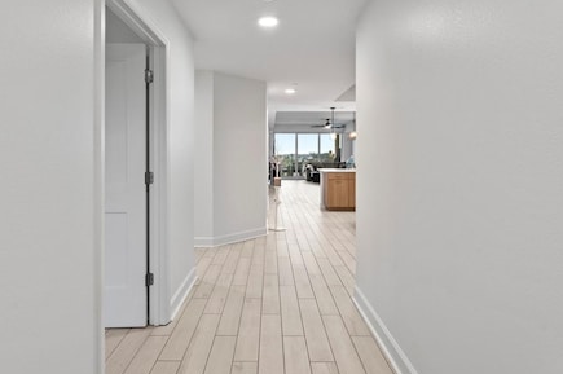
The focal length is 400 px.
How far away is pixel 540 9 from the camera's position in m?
1.06

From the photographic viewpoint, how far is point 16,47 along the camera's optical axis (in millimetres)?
1101

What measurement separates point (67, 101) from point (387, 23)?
1.88 metres

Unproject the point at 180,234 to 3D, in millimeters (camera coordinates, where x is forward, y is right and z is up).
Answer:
(3323, -840, -390)

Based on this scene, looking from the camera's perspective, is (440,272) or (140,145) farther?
(140,145)

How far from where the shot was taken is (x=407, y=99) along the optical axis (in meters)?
2.09

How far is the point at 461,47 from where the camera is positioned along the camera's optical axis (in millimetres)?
1508

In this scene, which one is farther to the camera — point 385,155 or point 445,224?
point 385,155

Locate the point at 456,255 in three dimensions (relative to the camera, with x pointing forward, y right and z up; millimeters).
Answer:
(1622, 683, -264)

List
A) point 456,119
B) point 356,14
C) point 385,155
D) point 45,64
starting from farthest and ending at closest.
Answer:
1. point 356,14
2. point 385,155
3. point 456,119
4. point 45,64

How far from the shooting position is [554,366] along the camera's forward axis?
1.08 metres

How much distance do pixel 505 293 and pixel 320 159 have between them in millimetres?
18119

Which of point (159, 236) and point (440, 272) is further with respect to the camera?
point (159, 236)

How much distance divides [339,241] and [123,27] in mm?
4142

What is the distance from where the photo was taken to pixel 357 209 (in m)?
3.33

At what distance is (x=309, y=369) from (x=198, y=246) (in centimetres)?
318

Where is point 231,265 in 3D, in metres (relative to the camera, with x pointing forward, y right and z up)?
(4.46, -0.56, -0.86)

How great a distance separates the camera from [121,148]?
9.13 ft

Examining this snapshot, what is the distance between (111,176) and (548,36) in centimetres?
261

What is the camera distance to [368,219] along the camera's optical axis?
118 inches

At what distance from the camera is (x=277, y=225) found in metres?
6.89

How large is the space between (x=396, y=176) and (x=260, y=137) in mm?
3724

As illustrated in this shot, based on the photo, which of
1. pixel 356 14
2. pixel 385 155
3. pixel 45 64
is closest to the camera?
pixel 45 64
